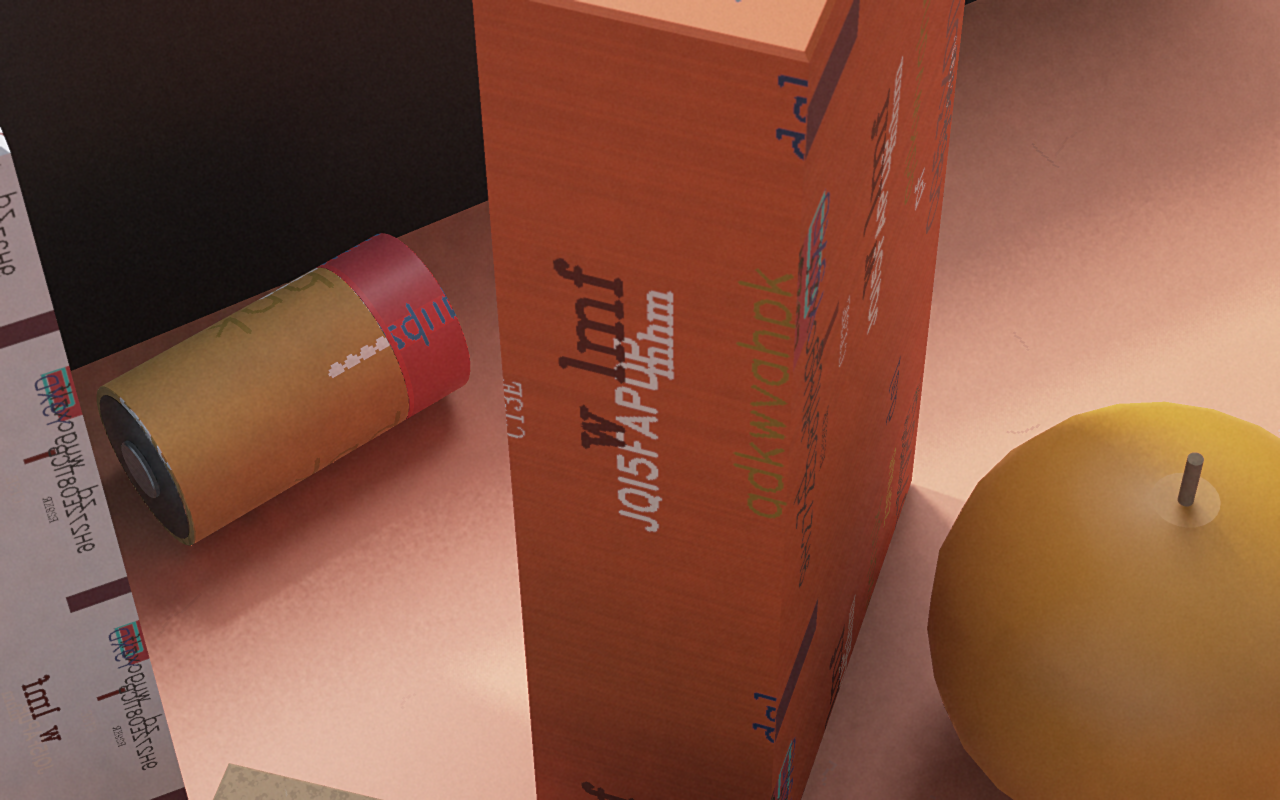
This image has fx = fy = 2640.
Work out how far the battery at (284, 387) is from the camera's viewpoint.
About 47 cm.
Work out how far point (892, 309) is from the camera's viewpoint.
About 41 cm.
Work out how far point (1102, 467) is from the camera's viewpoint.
About 41 cm.
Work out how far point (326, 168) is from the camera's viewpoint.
About 51 cm.
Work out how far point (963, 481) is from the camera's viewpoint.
About 49 cm.
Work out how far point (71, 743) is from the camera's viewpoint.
About 40 cm.
